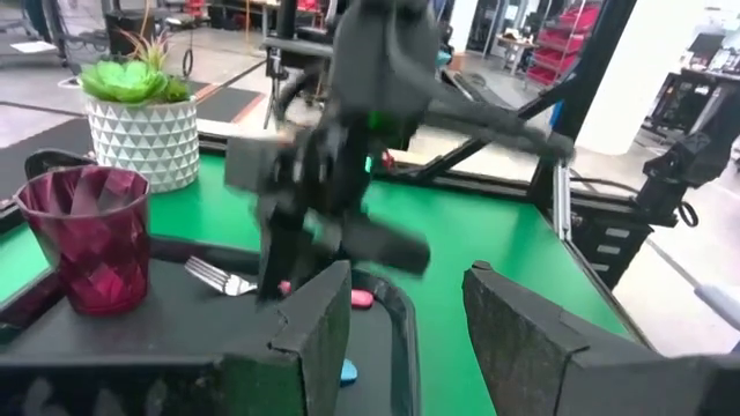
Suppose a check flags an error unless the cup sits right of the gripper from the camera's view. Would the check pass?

no

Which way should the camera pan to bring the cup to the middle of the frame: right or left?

left

